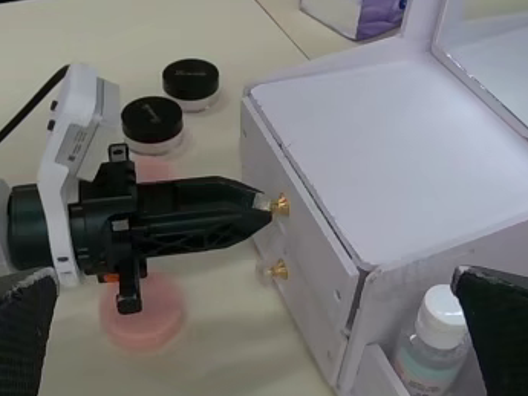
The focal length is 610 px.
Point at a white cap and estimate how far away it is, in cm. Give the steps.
Pixel: (441, 326)
Opposite edges: (426, 294), (452, 347)
Size in the image = √((452 - 426)² + (347 - 294)²) = 59 px
Physical size ≈ 2.6 cm
Distance from the camera = focal length × physical size / size in the image = 610 × 2.6 / 59 = 26.9 cm
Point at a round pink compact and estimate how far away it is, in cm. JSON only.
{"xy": [149, 331], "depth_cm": 37.8}
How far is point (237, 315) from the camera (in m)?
0.395
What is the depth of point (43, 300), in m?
0.095
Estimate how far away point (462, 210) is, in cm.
29.0
